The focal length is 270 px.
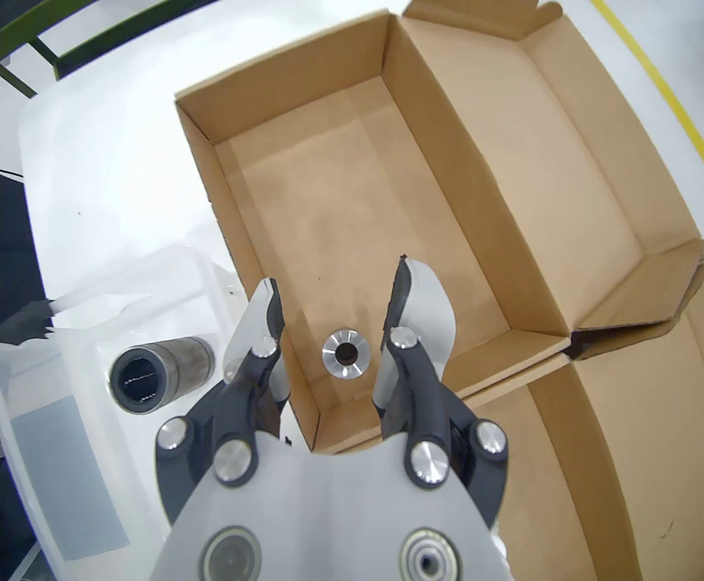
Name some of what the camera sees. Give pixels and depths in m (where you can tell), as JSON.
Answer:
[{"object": "dark bore", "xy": [347, 355], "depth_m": 0.207}, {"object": "dark steel cylindrical sleeve", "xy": [159, 374], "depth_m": 0.188}, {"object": "brown cardboard box", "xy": [352, 181], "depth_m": 0.268}, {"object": "clear plastic bin", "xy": [137, 308]}]

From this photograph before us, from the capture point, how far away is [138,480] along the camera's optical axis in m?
0.24

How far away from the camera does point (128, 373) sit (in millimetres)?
199

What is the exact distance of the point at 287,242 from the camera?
0.863 feet

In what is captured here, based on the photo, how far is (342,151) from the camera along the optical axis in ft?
0.89

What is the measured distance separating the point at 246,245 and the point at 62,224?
0.768 feet

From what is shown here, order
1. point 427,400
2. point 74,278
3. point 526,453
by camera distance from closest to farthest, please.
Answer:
point 427,400 < point 526,453 < point 74,278

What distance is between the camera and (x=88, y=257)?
0.27 meters

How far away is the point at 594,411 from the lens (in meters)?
0.18

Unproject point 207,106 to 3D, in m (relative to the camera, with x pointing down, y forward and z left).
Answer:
(-0.158, 0.234, 0.126)

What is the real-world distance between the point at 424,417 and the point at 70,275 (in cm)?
38.2

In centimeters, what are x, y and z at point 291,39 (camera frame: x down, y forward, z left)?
(-28.0, 29.3, 6.3)

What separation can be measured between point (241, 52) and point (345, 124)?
15.9 centimetres

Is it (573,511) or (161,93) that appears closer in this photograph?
(573,511)

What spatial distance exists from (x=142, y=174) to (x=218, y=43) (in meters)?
0.18

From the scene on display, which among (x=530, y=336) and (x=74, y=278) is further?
(x=74, y=278)

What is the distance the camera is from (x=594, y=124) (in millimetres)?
275

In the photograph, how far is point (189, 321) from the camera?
0.859 ft
